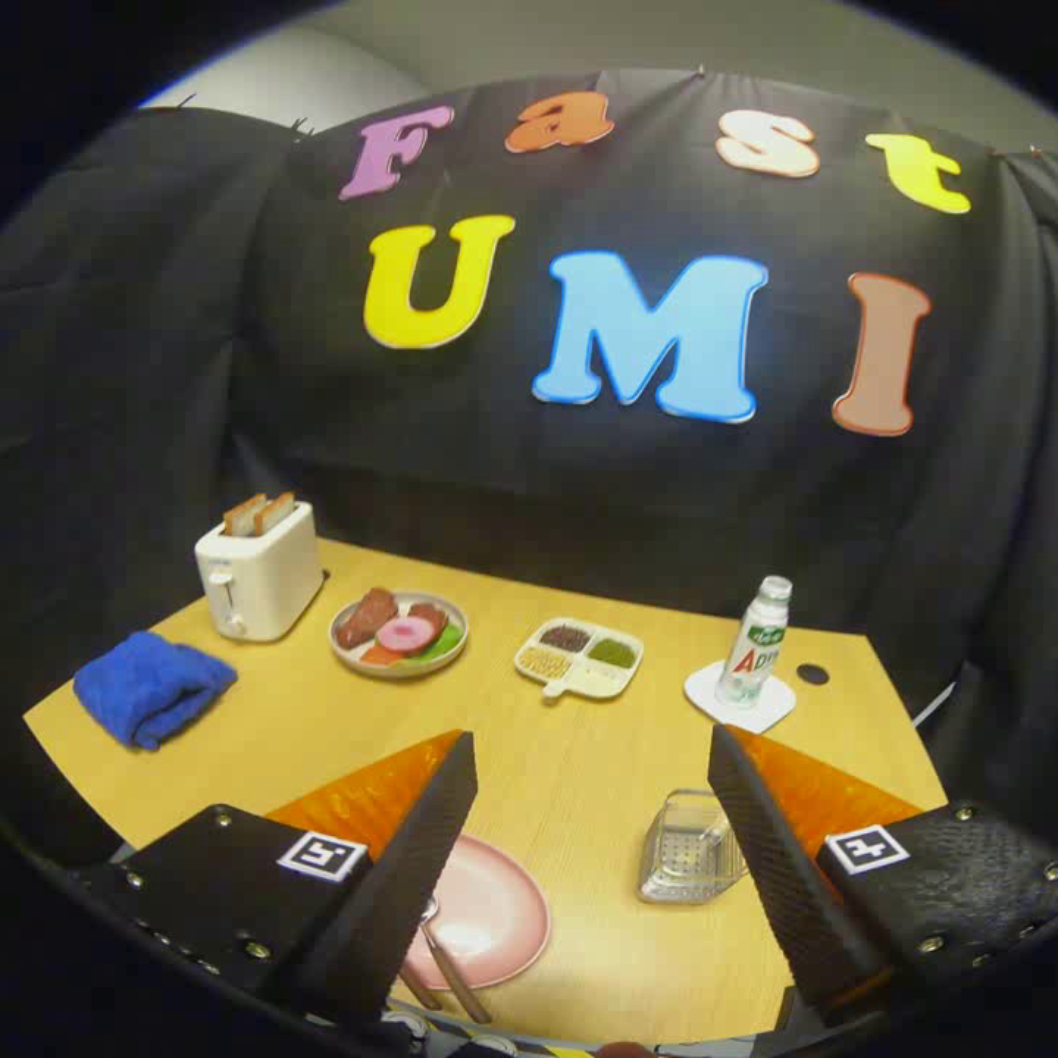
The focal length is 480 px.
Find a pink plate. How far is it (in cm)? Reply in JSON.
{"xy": [503, 898], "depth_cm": 27.5}
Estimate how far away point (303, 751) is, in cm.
40.3
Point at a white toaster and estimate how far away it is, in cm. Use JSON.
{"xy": [262, 570], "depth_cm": 54.2}
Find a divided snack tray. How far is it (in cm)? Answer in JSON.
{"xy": [562, 663], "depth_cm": 62.5}
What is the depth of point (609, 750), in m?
0.488
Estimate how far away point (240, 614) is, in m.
0.531
